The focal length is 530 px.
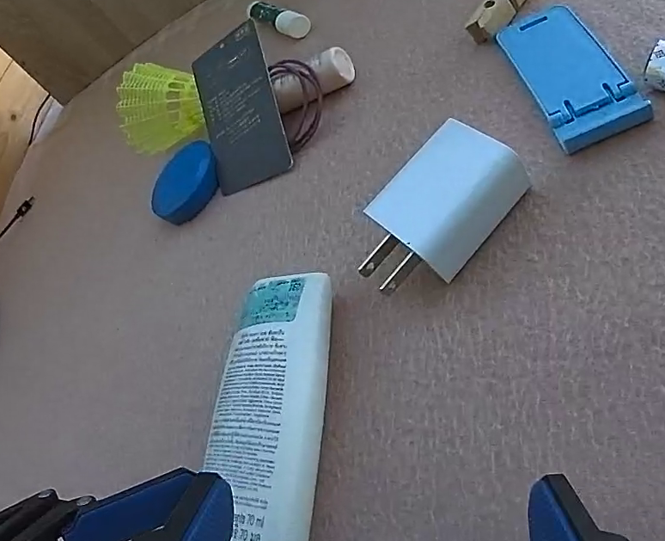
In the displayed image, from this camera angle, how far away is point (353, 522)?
160 mm

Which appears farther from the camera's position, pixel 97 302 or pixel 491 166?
pixel 97 302

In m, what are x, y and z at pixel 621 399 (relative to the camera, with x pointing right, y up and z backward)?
(0.080, -0.034, -0.128)

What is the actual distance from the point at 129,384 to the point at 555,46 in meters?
0.259

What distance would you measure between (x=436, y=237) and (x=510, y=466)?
0.072 meters

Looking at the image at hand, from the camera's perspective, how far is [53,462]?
0.951 ft

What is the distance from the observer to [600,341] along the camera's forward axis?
0.139 metres

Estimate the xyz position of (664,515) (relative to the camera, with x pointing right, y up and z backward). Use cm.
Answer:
(8.7, -6.2, -10.8)

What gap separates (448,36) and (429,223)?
121 millimetres

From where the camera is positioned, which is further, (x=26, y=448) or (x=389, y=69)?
(x=26, y=448)

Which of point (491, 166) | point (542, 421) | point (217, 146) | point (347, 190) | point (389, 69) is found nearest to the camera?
point (542, 421)

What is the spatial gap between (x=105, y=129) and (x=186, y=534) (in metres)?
0.444

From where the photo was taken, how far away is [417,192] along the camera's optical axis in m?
0.172

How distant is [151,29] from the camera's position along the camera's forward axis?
0.486 meters

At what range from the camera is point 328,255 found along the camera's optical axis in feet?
0.706

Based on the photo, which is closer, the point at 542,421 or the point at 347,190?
the point at 542,421

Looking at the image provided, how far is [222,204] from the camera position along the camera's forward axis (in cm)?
27.5

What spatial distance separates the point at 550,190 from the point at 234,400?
130 mm

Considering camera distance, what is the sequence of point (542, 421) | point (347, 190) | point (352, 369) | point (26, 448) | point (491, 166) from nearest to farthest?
point (542, 421)
point (491, 166)
point (352, 369)
point (347, 190)
point (26, 448)

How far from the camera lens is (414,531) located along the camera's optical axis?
5.79 inches

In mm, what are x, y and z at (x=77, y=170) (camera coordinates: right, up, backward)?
(-238, 99, -452)

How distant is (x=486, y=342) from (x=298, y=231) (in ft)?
0.338

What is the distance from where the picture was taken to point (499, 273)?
168 millimetres
